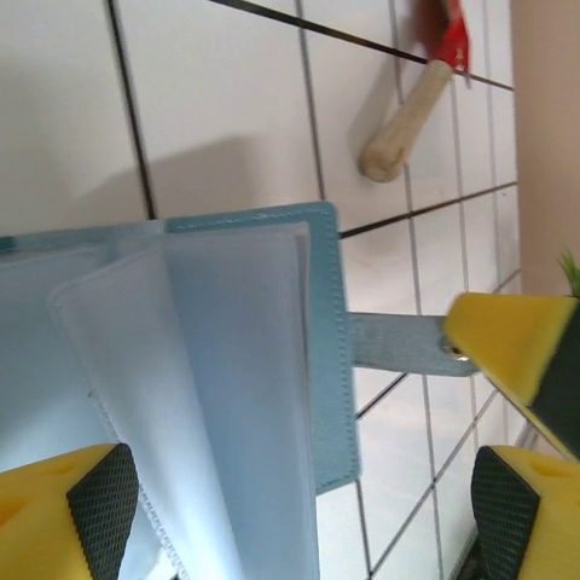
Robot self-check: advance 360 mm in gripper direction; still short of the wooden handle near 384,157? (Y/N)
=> N.
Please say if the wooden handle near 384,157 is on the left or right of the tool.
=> Right, no doubt.
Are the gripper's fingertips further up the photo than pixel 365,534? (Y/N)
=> Y.
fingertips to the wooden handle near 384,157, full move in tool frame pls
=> Shift 43 mm to the right, 25 mm up and 184 mm forward.
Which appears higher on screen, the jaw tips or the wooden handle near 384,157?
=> In the image, the wooden handle near 384,157 appears higher than the jaw tips.
